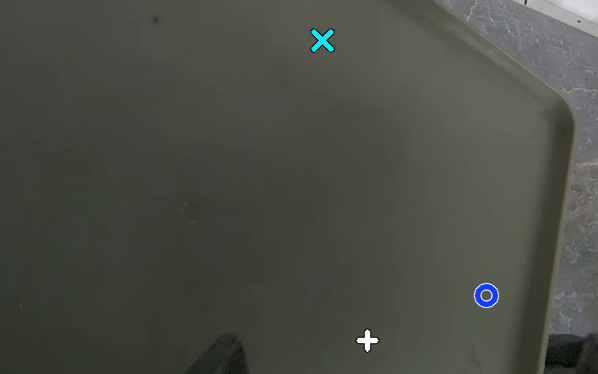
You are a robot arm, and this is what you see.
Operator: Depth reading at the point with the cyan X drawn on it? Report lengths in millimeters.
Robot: 149 mm
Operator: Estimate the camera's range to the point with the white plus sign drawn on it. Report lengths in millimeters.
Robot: 137 mm
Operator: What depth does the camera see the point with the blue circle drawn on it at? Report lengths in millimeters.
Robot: 146 mm
